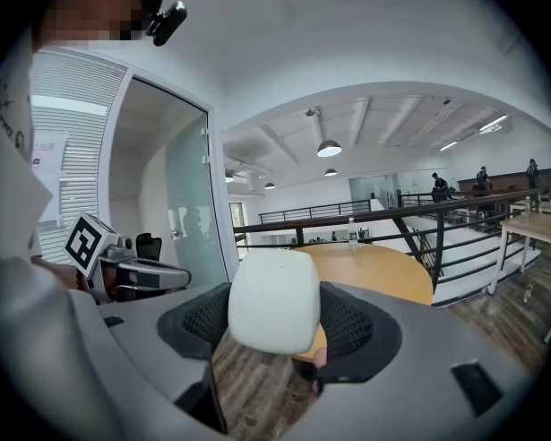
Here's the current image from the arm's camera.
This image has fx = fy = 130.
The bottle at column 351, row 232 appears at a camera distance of 0.96 metres.
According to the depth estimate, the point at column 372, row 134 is 4.25 metres from the camera.
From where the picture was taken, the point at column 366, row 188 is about 5.70 metres away.
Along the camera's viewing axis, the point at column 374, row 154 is 5.19 metres out.
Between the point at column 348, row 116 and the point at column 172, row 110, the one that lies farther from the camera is the point at column 348, row 116.
